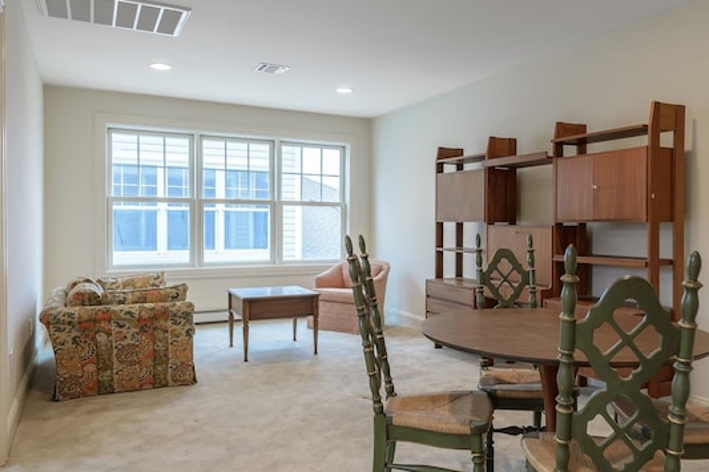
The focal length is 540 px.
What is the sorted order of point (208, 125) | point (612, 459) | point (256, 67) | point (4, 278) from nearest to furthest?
point (612, 459), point (4, 278), point (256, 67), point (208, 125)

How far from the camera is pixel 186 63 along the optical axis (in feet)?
15.6

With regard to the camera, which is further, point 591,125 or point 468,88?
point 468,88

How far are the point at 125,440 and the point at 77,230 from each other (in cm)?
353

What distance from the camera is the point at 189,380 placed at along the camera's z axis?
3.91 metres

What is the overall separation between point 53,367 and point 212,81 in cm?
289

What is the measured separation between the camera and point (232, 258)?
662cm

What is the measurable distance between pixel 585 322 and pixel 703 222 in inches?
94.0

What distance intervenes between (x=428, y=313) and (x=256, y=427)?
8.20ft

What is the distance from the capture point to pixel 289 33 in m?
3.95

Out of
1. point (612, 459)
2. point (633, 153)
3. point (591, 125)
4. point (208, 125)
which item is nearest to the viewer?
point (612, 459)

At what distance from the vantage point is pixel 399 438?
1976mm

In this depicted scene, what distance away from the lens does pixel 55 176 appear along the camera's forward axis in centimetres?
572

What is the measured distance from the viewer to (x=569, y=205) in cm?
371

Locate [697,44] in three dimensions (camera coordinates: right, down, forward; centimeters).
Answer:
(208, -116, 319)

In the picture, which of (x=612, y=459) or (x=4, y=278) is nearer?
(x=612, y=459)

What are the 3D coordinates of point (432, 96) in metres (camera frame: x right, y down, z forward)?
(0.84, -1.50, 5.79)

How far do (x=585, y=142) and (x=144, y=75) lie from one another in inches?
157

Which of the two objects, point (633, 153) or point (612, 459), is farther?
point (633, 153)

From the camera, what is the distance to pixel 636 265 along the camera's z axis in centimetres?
324

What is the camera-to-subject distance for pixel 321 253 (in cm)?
706

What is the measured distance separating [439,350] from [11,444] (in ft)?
10.6

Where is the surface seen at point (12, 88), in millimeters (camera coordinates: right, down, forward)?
(-1966, -852, 3232)
